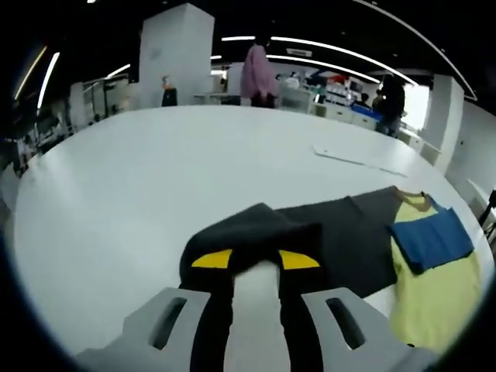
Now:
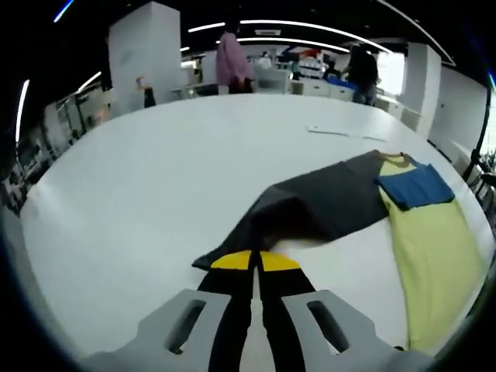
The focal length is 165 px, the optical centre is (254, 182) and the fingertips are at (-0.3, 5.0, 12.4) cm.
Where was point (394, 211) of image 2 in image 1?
[404, 275]
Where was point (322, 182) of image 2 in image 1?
[321, 221]
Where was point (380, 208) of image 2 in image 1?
[388, 271]
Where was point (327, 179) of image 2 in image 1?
[328, 218]
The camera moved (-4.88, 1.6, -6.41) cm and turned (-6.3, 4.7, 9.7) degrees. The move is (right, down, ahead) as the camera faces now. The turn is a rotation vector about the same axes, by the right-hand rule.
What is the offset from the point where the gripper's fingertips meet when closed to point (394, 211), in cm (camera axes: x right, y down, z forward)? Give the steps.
In image 1: (404, 275)
Lens distortion: too large to triangulate
Estimated depth ≈ 18.1 cm
Right of the camera ≈ 21.3 cm
Down from the camera ≈ 4.5 cm
From the fingertips = (right, down, depth) − fingertips = (21.3, 4.5, 18.1) − (-0.3, 5.0, 12.4) = (21.6, -0.5, 5.7) cm
Between the fingers? no
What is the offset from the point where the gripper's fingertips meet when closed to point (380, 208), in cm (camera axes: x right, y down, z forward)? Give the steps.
In image 1: (388, 271)
Lens distortion: too large to triangulate
Estimated depth ≈ 19.7 cm
Right of the camera ≈ 19.3 cm
Down from the camera ≈ 4.1 cm
From the fingertips = (right, down, depth) − fingertips = (19.3, 4.1, 19.7) − (-0.3, 5.0, 12.4) = (19.6, -0.9, 7.3) cm
Between the fingers? no
